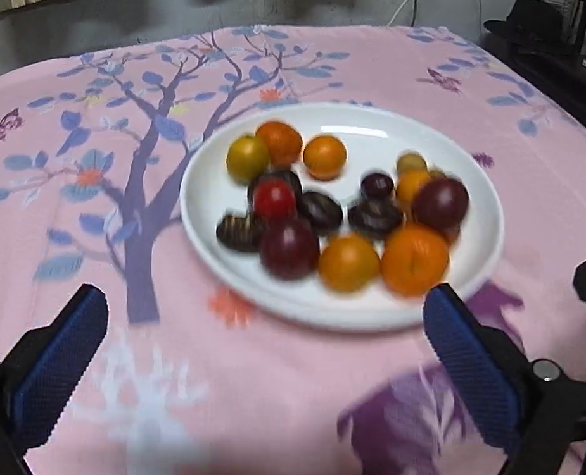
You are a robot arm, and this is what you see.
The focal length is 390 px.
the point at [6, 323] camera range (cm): 22.2
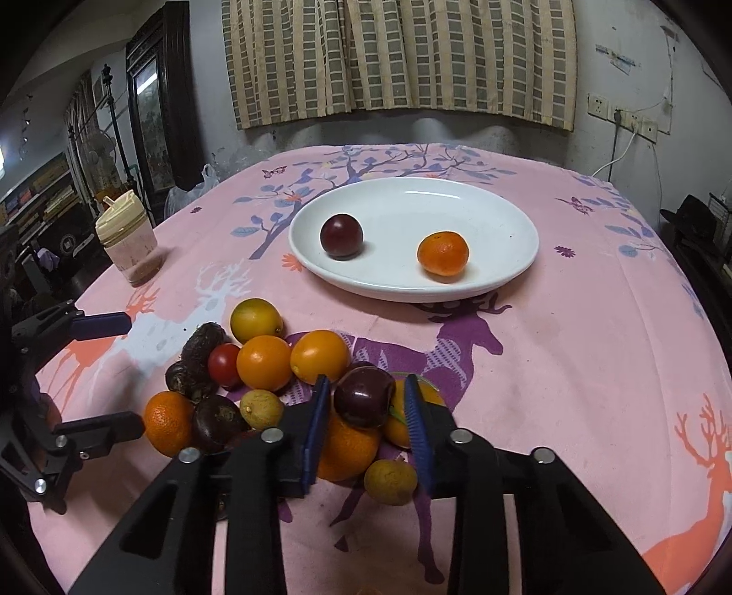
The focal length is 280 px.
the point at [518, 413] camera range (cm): 14.6
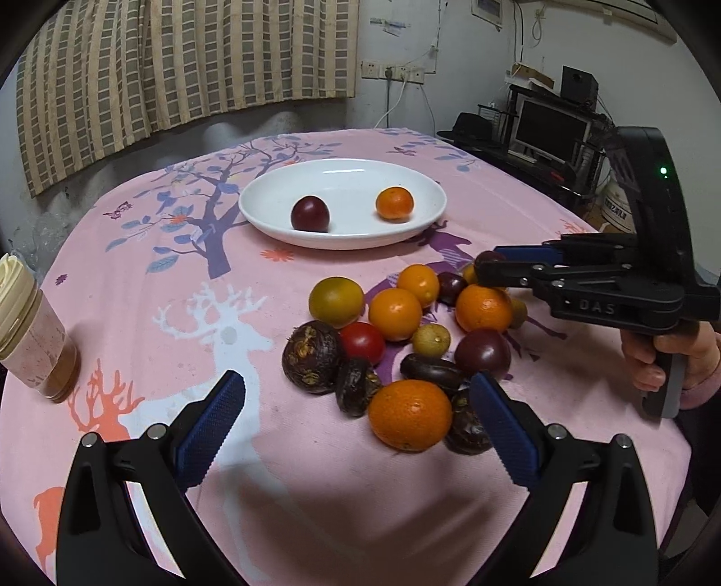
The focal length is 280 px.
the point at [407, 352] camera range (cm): 19.3
